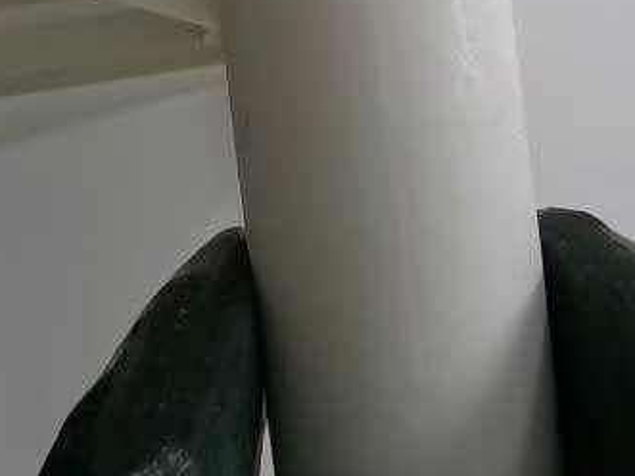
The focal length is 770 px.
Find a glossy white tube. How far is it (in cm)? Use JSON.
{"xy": [369, 33], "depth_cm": 7.5}
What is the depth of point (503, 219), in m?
0.076
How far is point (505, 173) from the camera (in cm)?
7.8
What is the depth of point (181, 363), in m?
0.068
